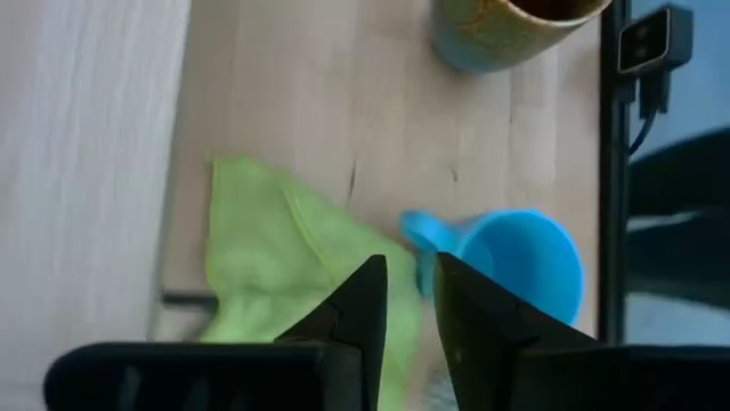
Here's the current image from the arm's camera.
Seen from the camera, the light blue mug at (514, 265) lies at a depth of 27 centimetres.
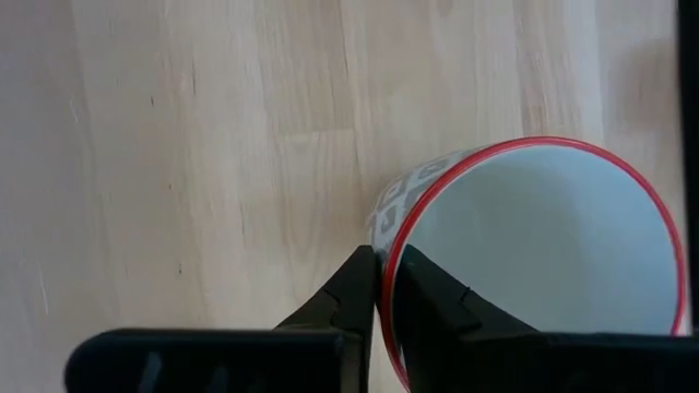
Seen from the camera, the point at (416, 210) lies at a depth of 9 centimetres.
